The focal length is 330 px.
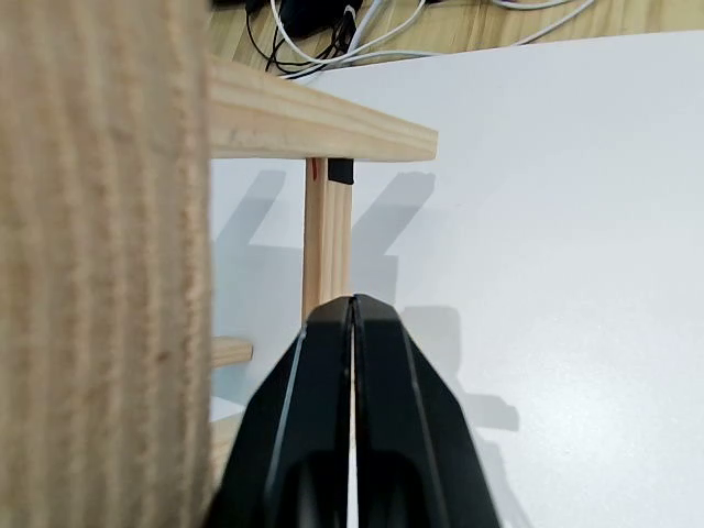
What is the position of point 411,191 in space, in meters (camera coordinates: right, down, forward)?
(0.055, -0.084, 0.303)

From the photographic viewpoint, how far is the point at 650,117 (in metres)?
0.242

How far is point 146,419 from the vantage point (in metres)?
0.060

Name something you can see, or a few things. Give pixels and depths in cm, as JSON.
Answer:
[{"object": "crossbar", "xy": [320, 125], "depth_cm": 11.5}]

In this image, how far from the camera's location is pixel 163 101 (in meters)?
0.060

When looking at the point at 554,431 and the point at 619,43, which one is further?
the point at 619,43

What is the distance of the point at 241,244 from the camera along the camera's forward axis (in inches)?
14.61

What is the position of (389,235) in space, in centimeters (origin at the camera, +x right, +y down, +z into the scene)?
(3.5, -4.3, 30.1)

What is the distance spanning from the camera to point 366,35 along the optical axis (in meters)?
0.376

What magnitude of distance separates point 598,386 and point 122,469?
0.844ft

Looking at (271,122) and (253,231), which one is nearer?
(271,122)

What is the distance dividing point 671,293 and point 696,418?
0.076m

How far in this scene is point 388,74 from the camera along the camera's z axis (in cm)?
34.7

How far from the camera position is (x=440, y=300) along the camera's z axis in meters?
0.270

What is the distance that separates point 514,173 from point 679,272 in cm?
12.8

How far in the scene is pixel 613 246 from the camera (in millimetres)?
232

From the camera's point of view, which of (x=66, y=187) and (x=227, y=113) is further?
(x=227, y=113)
